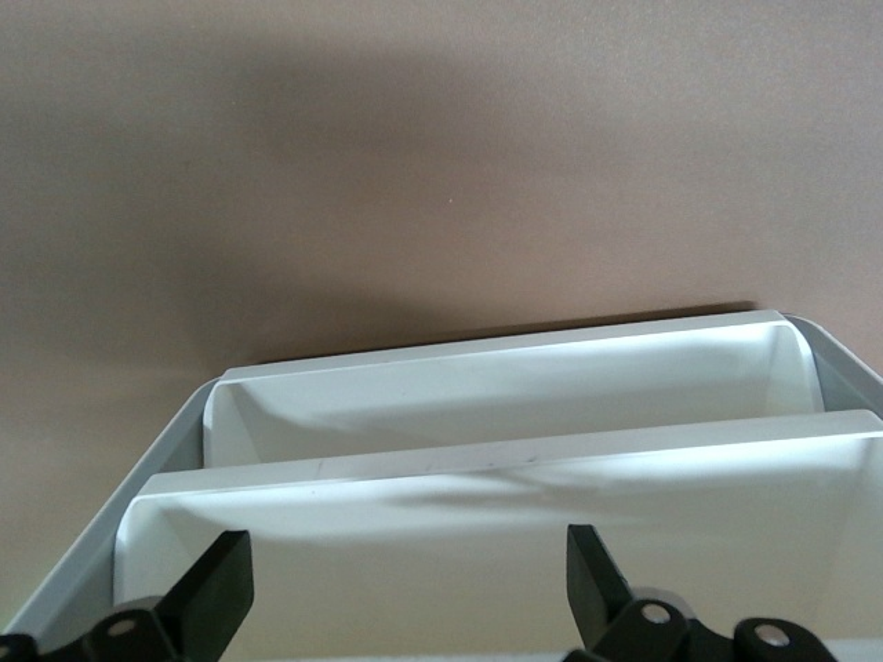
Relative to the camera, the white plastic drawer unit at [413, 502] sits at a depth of 176 millimeters.
